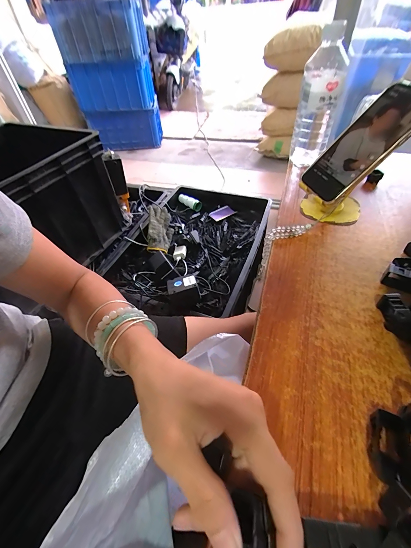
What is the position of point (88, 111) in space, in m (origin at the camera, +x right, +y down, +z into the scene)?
(-0.929, -1.285, 1.985)

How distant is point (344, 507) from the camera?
0.594ft

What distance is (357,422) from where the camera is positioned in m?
0.22

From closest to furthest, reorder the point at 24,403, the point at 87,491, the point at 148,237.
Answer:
the point at 87,491 < the point at 24,403 < the point at 148,237

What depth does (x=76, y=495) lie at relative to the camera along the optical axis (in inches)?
8.82

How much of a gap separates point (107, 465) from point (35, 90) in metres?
2.84

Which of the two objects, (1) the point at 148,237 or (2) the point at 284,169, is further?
(2) the point at 284,169

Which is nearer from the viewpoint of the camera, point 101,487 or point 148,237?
point 101,487

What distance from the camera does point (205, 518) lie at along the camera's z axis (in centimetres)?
12.2

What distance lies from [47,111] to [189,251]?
7.369ft

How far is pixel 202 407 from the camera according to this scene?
14.3 cm

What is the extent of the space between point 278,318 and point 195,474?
188 mm

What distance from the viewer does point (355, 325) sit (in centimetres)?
27.9

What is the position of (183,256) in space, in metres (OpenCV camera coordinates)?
(-0.074, -0.060, 0.843)

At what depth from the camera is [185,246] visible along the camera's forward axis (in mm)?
870

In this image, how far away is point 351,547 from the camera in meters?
0.15

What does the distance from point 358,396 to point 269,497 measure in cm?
14.9

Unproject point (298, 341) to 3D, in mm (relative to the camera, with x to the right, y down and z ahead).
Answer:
(99, 73, 268)

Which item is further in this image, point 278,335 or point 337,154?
point 337,154

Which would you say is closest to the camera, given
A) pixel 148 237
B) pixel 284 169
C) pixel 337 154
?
pixel 337 154

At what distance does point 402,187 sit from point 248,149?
1798mm

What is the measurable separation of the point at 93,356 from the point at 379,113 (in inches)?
20.87

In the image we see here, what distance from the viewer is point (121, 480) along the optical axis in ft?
0.84
